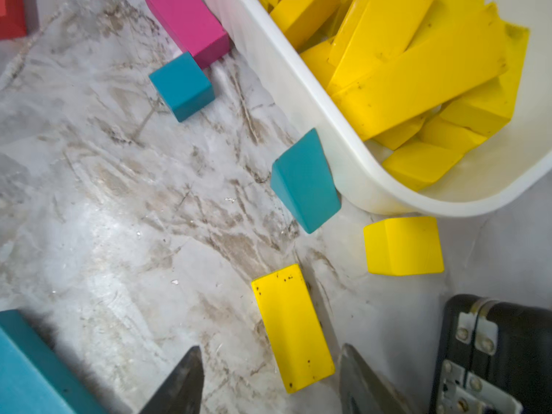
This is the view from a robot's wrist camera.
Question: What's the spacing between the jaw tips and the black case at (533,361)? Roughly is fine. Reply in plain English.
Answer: The gap is 109 mm.

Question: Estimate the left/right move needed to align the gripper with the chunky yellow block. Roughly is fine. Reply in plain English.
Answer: For the chunky yellow block: 70 mm to the right.

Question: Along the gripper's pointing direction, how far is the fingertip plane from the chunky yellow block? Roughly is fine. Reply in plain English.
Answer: Around 52 mm to go.

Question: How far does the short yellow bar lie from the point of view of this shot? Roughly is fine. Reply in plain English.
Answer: 140 mm from the camera.

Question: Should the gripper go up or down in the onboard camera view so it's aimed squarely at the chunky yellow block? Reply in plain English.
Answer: Go up.

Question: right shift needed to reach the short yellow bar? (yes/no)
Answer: yes

